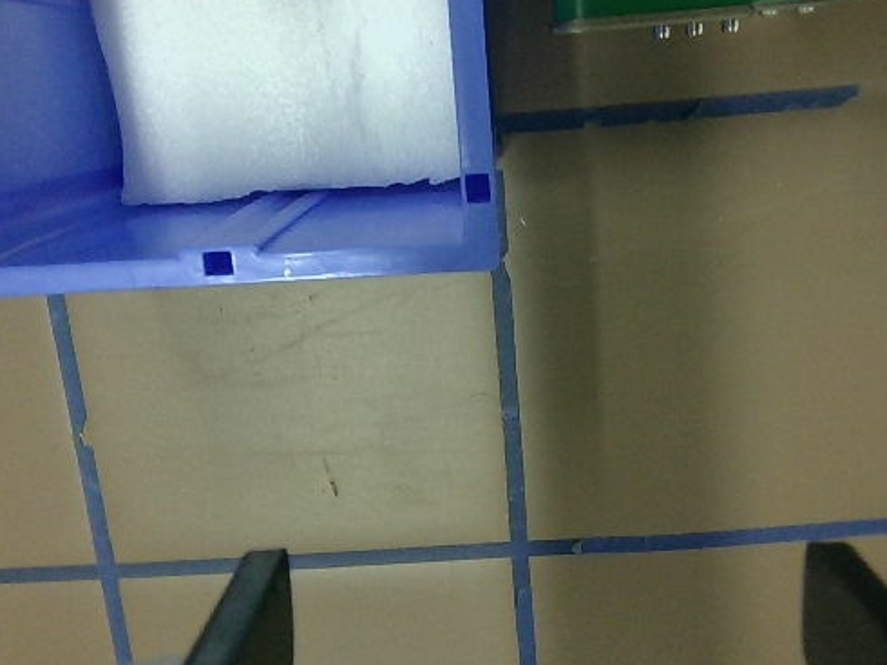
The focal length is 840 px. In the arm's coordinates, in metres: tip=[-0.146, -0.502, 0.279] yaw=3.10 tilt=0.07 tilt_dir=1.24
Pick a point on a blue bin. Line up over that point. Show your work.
Blue bin: at (6, 64)
Spot straight below the gripper: (512, 280)
Error right in the image ≈ -0.199 m
Error up in the image ≈ 0.110 m
Image right, in the arm's axes = (cos(yaw), sin(yaw)) = (cos(3.10), sin(3.10)) = (-0.999, 0.042)
Image up, in the arm's axes = (-sin(yaw), cos(yaw)) = (-0.042, -0.999)
Move = error right * image right + error up * image up = -0.199 * (-0.999, 0.042) + 0.110 * (-0.042, -0.999) = (0.194, -0.118) m
New position = tip + move = (-0.146, -0.502) + (0.194, -0.118) = (0.048, -0.620) m
Length of the move = sqrt(0.194^2 + (-0.118)^2) = 0.227 m
Lined up already (within 0.02 m)? 0.227 >= 0.02, so no
